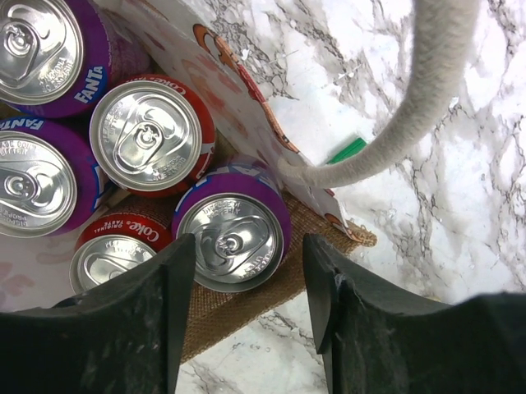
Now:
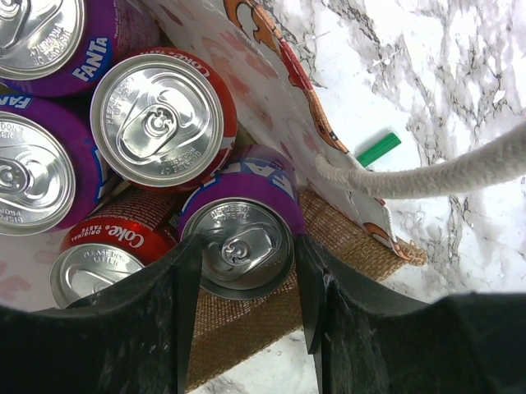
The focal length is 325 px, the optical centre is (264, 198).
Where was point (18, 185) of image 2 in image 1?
[27, 194]
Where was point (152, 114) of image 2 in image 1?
[141, 130]
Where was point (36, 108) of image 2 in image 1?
[45, 128]
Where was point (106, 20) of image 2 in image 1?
[100, 52]
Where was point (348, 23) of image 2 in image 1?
[314, 42]
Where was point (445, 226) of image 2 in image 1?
[415, 222]
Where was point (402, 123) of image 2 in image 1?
[368, 129]
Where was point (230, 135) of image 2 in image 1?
[209, 141]
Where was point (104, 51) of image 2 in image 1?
[100, 77]
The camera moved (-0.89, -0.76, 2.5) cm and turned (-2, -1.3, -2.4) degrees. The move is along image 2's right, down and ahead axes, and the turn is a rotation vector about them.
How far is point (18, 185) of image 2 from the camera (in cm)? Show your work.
Same point in image 1: (27, 194)
Lens distortion: small
Corrected for the turn = (27, 194) rotated by (2, 1.3, 2.4) degrees = (38, 173)
Shift in x = 38 − 18 = 20 px
Pixels from centre = 38 − 264 = -226 px
Depth = (focal length × move right − pixels from centre × move ahead) ÷ shift = (325 × (-0.89) − (-226) × 2.5) ÷ 20 = (-289.25 − (-565)) ÷ 20 = 275.75 ÷ 20 = 13.8 cm
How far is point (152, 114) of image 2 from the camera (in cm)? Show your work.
Same point in image 1: (141, 130)
Lens distortion: small
Corrected for the turn = (141, 130) rotated by (2, 1.3, 2.4) degrees = (152, 114)
Shift in x = 152 − 152 = 0 px, too small to triangulate
Depth ≈ 13.3 cm
